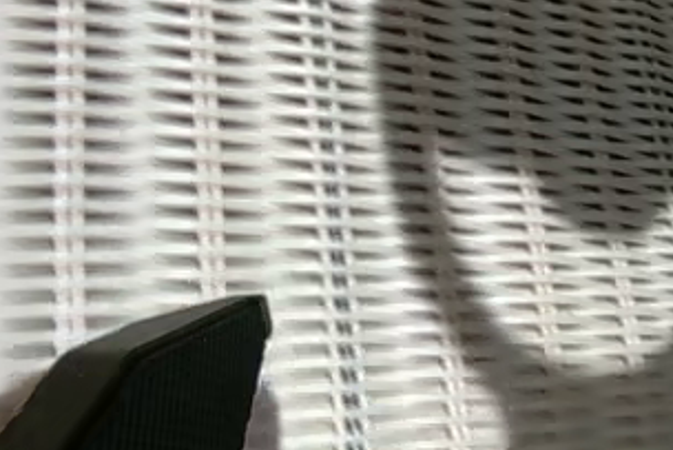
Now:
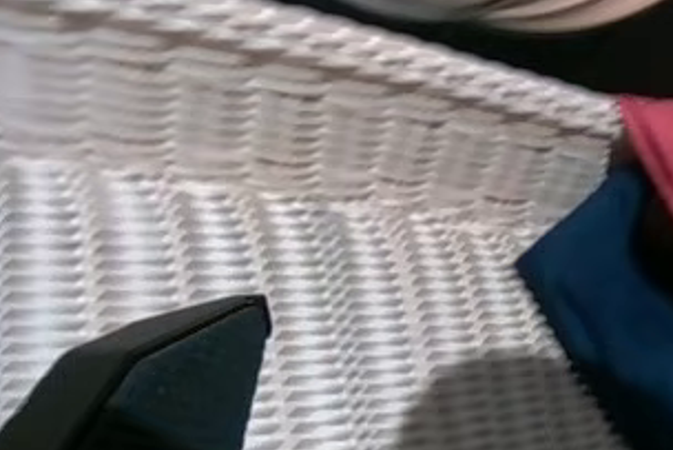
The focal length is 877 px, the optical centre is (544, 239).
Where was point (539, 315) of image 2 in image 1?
out of view
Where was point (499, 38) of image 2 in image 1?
out of view
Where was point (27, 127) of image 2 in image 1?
out of view
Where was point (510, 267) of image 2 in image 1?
out of view
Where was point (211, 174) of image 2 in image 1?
out of view
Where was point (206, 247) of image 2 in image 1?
out of view
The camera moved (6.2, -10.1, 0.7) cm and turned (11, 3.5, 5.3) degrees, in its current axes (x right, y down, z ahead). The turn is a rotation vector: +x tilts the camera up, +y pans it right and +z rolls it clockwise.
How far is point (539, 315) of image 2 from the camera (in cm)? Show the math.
In image 1: out of view, so can't triangulate
Estimated depth ≈ 35.2 cm
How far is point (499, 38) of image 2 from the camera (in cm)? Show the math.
In image 1: out of view, so can't triangulate
Estimated depth ≈ 42.1 cm
